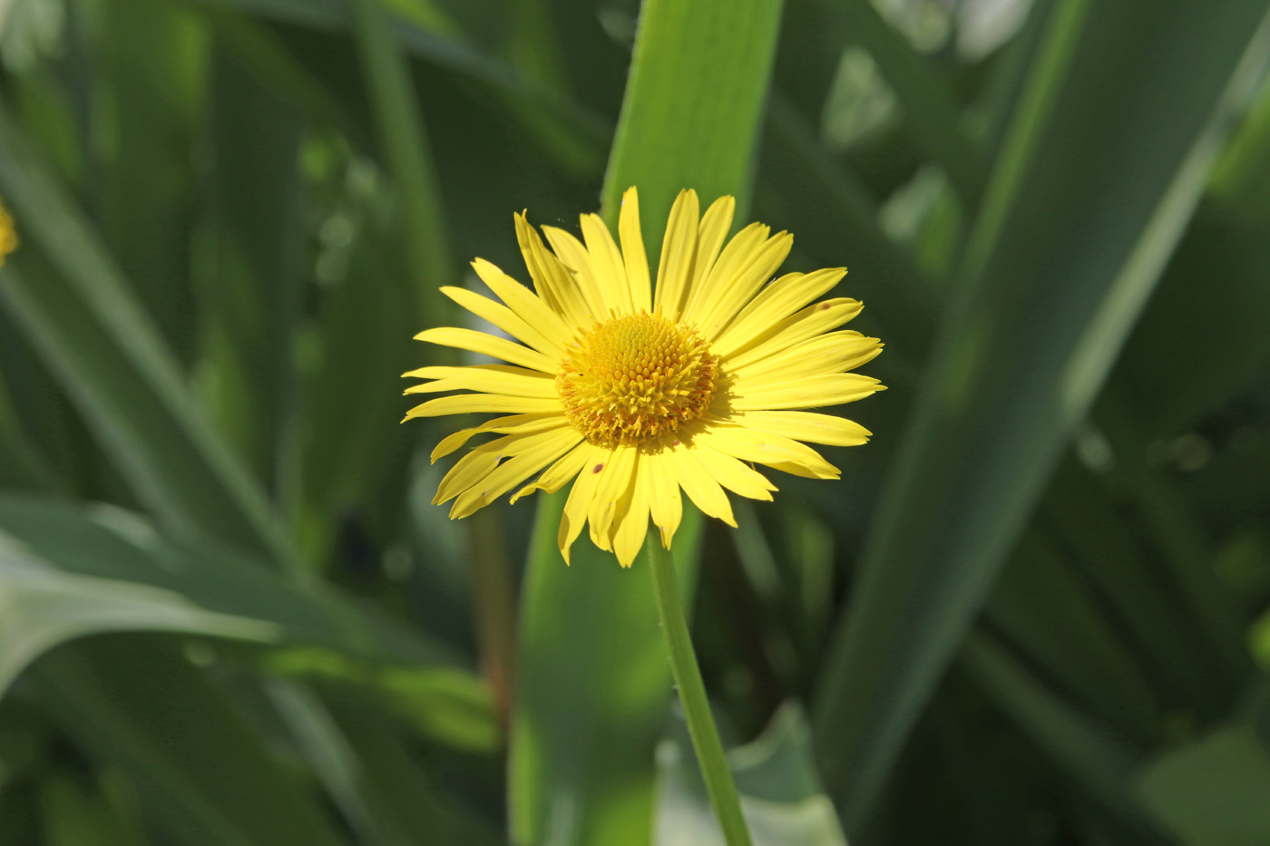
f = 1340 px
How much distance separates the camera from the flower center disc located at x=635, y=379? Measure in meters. 0.145
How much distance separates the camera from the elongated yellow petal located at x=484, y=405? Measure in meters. 0.133
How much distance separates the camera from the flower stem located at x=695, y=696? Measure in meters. 0.133
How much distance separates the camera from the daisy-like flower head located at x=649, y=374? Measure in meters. 0.145
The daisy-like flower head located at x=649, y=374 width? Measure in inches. 2.0
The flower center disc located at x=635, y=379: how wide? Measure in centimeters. 1.7
